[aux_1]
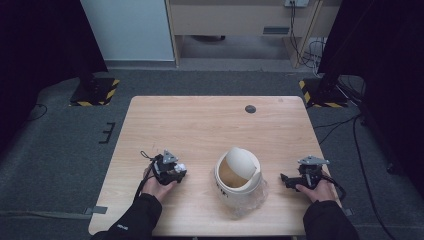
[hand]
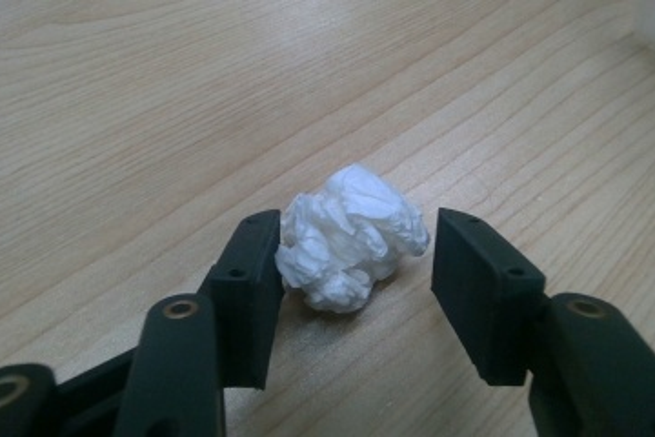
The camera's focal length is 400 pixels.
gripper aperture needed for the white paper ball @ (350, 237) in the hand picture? 3.1 centimeters
